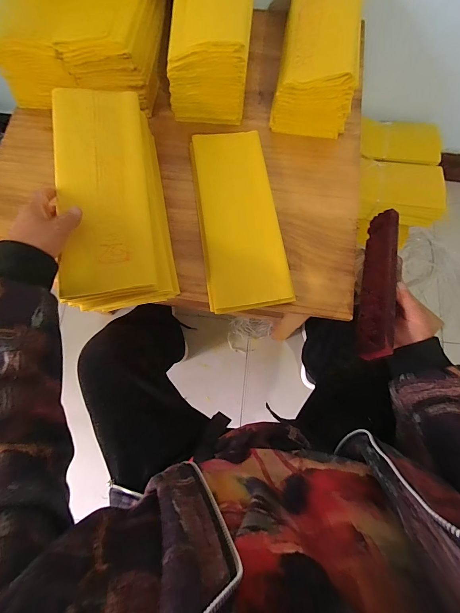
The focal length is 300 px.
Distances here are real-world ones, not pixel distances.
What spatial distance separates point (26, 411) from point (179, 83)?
20.81 inches

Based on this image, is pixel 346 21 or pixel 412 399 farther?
pixel 346 21

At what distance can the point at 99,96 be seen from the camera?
45.1cm

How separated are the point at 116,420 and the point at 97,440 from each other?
49 mm

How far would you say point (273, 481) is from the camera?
0.986 ft

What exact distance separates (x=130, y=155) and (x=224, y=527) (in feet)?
1.50

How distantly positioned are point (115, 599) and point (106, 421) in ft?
1.05

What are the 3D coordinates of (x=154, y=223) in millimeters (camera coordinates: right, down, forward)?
(-108, -119, 432)

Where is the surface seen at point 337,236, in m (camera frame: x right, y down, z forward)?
(0.180, -0.118, 0.507)

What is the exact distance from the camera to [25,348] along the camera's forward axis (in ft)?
0.95

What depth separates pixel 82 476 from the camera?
437 mm

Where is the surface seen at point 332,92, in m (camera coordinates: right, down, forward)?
(0.168, -0.351, 0.494)

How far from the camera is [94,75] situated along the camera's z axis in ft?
1.70

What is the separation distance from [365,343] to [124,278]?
326mm

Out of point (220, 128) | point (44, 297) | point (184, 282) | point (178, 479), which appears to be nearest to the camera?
point (178, 479)

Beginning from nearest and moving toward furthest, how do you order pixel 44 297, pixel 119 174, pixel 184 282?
1. pixel 44 297
2. pixel 119 174
3. pixel 184 282

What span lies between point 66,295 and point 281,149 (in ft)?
1.45

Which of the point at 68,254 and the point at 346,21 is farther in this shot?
the point at 346,21

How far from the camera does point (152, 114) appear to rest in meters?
0.58

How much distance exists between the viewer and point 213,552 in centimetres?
19.3

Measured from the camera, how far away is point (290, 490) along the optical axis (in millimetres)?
283

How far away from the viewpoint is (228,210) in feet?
1.60
